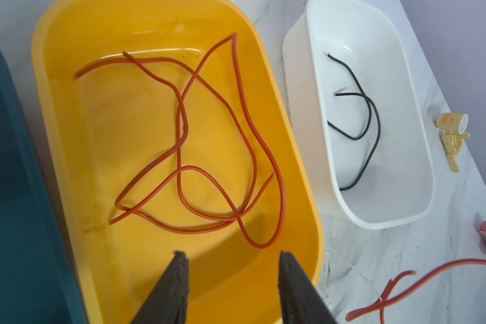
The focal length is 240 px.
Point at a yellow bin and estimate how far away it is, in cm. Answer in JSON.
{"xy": [270, 76], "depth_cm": 20.8}
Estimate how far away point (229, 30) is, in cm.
22.4
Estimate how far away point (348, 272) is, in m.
0.277
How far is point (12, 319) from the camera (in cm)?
15.5
